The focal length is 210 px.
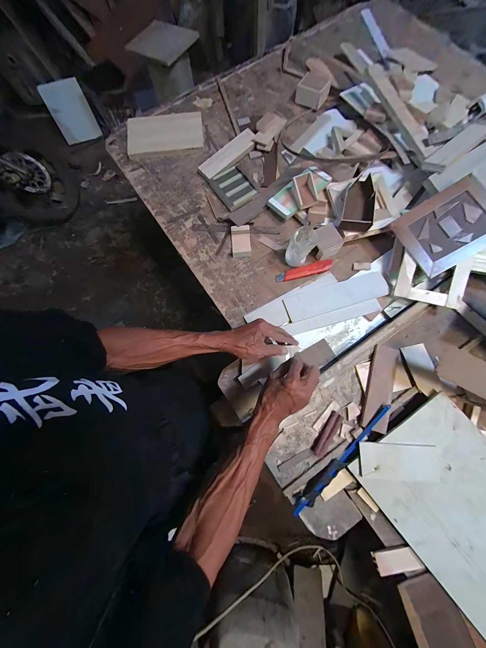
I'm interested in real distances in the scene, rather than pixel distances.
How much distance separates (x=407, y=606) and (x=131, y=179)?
1.204 metres

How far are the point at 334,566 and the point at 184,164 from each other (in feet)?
5.696

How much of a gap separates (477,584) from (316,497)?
293 millimetres

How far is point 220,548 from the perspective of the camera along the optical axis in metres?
0.266

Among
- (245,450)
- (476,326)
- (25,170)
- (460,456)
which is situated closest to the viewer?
(245,450)

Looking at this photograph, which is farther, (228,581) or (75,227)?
(75,227)

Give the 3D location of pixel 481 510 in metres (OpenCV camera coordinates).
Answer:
(0.460, 0.361, 0.409)

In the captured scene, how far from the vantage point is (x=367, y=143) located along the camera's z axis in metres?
0.622

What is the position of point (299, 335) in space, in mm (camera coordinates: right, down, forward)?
(141, 28, 530)

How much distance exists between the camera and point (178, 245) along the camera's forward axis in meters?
0.598

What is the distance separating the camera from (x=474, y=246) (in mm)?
470

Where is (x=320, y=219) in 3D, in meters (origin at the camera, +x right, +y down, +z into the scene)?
(0.207, -0.279, 0.565)

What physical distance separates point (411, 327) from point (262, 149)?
2.175ft

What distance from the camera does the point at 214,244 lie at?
59.7 cm

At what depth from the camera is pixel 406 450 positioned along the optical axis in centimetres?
43.6

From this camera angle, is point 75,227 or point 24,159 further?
point 75,227

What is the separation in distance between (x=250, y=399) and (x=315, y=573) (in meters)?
1.122

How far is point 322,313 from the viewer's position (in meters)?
0.533

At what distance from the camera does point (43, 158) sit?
4.464 feet

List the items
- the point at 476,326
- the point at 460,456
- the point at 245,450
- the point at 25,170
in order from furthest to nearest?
the point at 25,170, the point at 476,326, the point at 460,456, the point at 245,450

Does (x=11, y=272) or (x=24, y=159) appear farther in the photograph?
(x=11, y=272)

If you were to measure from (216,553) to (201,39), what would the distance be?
7.965 ft

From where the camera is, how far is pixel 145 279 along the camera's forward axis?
1455 millimetres
